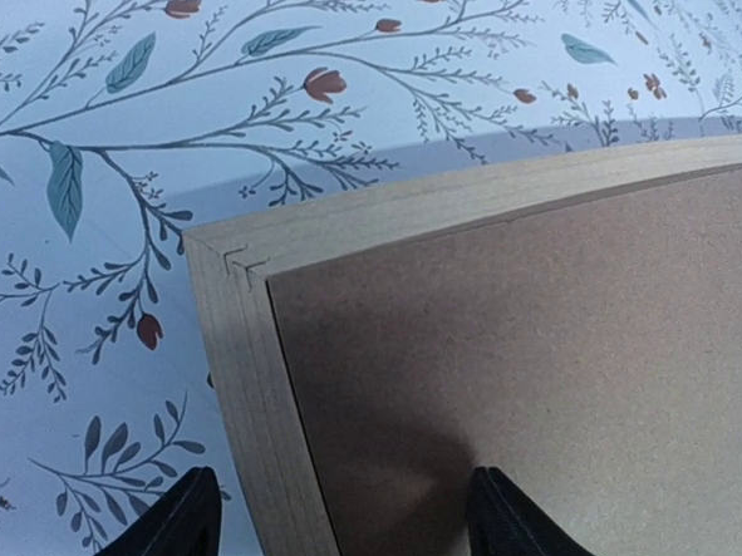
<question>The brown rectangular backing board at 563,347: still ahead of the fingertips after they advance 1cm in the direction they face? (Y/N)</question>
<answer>Y</answer>
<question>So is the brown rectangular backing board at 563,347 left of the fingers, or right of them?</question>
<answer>Right</answer>
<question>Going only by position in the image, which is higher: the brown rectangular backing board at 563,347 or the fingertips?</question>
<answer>The brown rectangular backing board at 563,347</answer>
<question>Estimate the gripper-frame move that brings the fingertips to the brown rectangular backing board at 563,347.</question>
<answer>5.8cm to the right / 2.6cm up / 2.2cm forward</answer>
